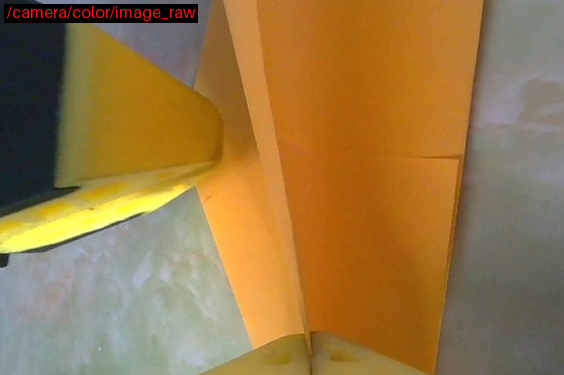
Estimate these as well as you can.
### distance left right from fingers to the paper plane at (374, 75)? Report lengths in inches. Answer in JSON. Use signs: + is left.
{"left_in": -0.6}

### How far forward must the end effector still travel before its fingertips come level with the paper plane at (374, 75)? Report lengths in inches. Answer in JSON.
{"result_in": 1.3}

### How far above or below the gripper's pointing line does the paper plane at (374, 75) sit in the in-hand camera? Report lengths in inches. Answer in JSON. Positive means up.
{"up_in": 2.0}

